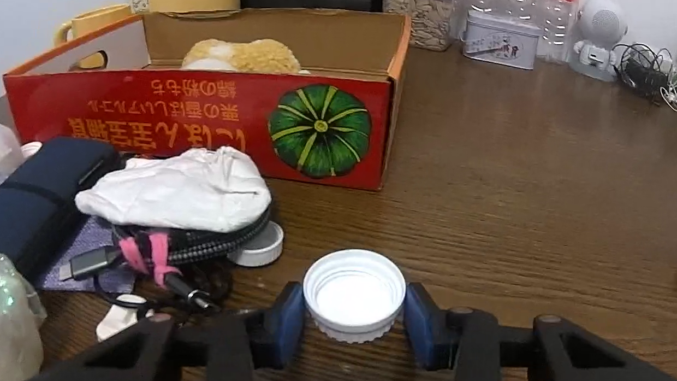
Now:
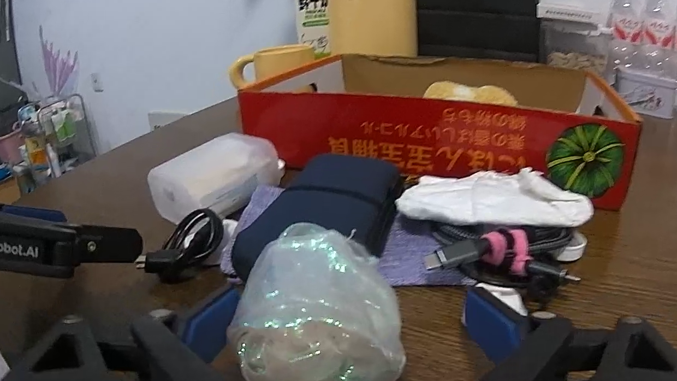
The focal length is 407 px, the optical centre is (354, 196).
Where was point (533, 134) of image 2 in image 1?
[248, 101]
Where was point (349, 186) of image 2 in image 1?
[42, 180]
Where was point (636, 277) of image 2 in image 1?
hidden
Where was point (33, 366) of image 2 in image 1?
on the gripper
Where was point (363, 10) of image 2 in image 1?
out of view
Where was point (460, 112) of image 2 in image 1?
[167, 82]
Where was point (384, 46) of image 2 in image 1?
out of view
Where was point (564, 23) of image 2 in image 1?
out of view
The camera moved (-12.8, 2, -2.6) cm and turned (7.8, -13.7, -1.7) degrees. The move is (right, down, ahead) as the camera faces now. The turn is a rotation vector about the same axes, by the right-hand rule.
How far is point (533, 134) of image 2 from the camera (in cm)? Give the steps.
Match in image 1: (248, 101)
Lens distortion: too large to triangulate
Estimated depth ~ 26.0 cm
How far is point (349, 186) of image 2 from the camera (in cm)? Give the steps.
Match in image 1: (42, 180)
Lens distortion: too large to triangulate
Estimated depth ~ 24.6 cm
